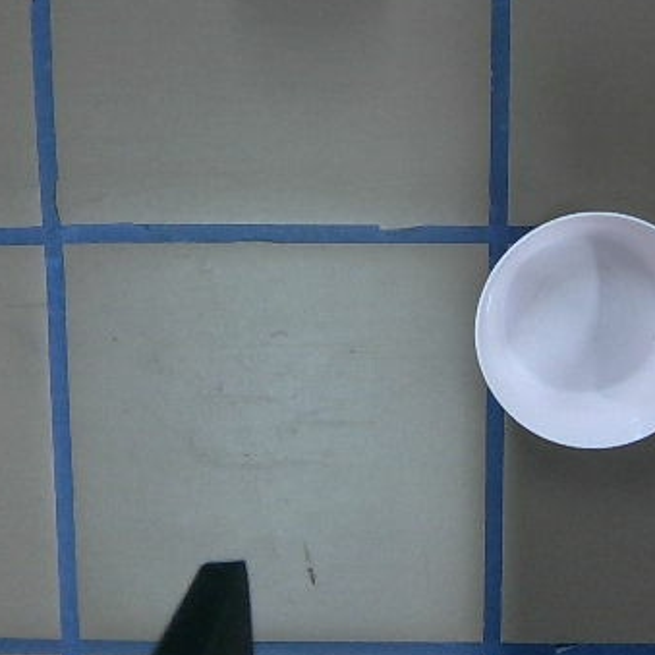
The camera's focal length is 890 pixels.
1. does the gripper's pointing line pass within 37 millimeters of the pale pink bowl at 598,329
no
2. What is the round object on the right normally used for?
Holding food
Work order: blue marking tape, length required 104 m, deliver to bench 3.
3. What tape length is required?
104 m
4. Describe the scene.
A pale, empty bowl sits at the right edge of a grey-beige surface marked with a grid of blue tape. A dark, tapered piece, probably part of the gripper, enters from the bottom. The rest of the surface is mostly bare, with a few small marks.
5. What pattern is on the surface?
Blue strips form a grid of large squares on the grey-beige surface.
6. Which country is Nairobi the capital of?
Kenya
